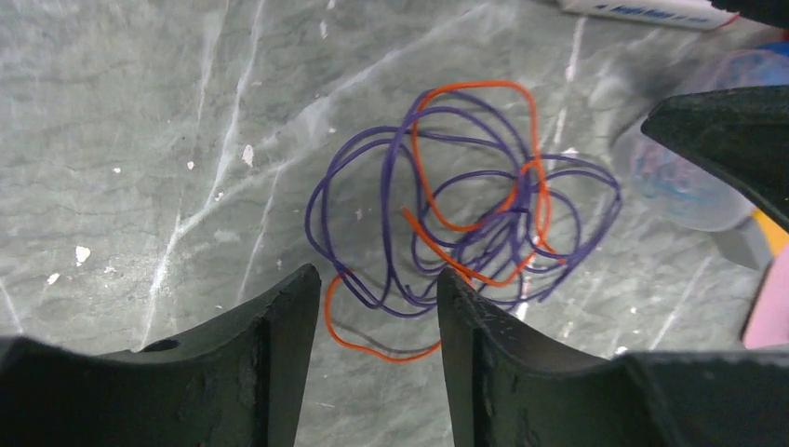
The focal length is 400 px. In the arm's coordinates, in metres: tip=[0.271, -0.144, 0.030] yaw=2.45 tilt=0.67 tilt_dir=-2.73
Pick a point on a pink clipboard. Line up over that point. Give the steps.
Pink clipboard: pixel (765, 332)
Going straight down, the gripper lands at: (358, 248)
Gap right in the image ≈ 0.307 m
Gap up in the image ≈ -0.101 m
Image right, in the arm's axes = (cos(yaw), sin(yaw)) = (cos(2.45), sin(2.45)) = (-0.770, 0.638)
Image up, in the arm's axes = (-sin(yaw), cos(yaw)) = (-0.638, -0.770)
Move = gap right × image right + gap up × image up = 0.307 × (-0.770, 0.638) + (-0.101) × (-0.638, -0.770) = (-0.172, 0.274) m
Goal = tip + move = (0.271, -0.144) + (-0.172, 0.274) = (0.099, 0.130) m
Distance to move = √((-0.172)² + 0.274²) = 0.324 m
Lined up before moving (within 0.02 m)? 0.324 ≥ 0.02, so no
